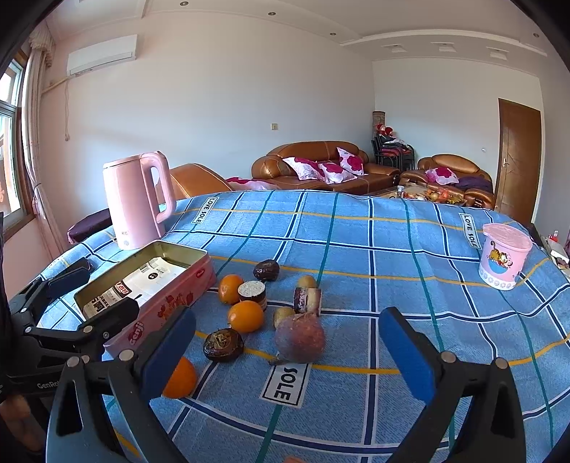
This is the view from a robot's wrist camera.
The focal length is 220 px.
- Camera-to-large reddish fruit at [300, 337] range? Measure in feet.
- 0.6 feet
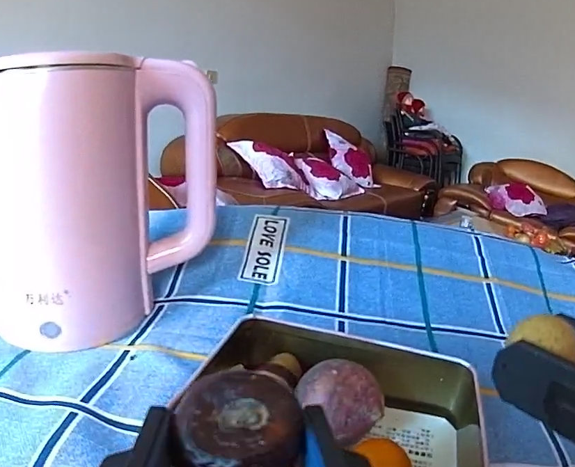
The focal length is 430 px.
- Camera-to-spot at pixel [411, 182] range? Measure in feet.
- 11.4 feet
